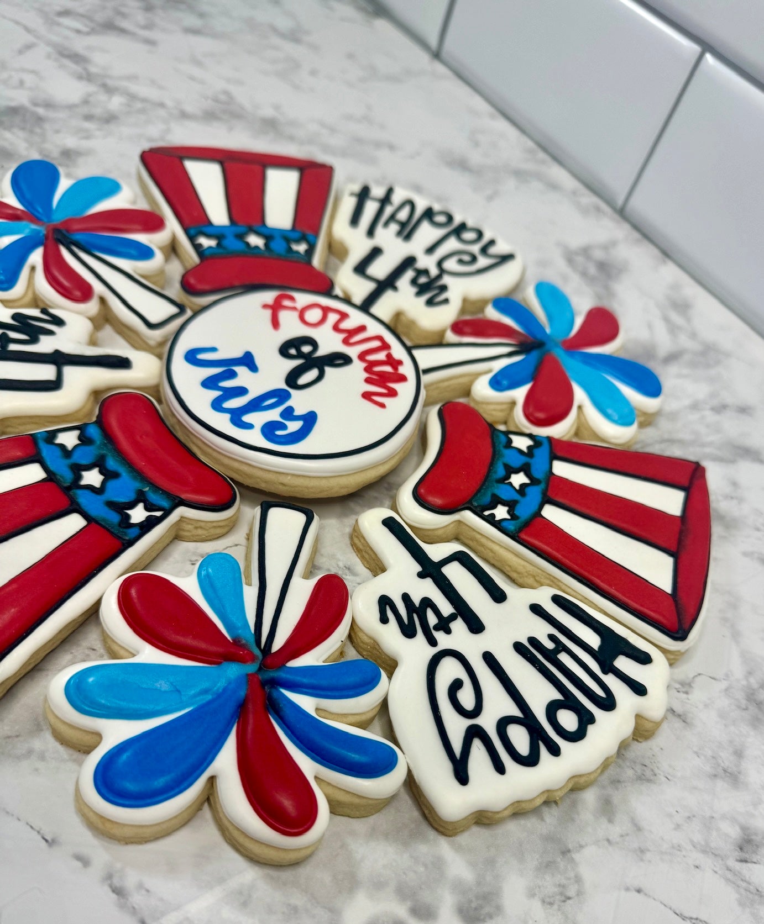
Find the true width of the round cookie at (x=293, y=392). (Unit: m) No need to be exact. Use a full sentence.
For the round cookie at (x=293, y=392), the width is 0.08 m.
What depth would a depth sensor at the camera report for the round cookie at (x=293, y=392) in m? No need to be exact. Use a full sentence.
The estimated depth of the round cookie at (x=293, y=392) from the camera is 0.39 m.
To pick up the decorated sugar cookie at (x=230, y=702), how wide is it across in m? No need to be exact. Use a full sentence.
Width-wise, the decorated sugar cookie at (x=230, y=702) comes in at 0.08 m.
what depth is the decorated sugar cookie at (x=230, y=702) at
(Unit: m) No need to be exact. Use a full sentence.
The camera is separated from the decorated sugar cookie at (x=230, y=702) by 0.33 m.
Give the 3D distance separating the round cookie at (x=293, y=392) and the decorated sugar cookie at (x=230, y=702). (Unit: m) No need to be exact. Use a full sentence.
A string stretched from the round cookie at (x=293, y=392) to the decorated sugar cookie at (x=230, y=702) would measure 0.10 m.
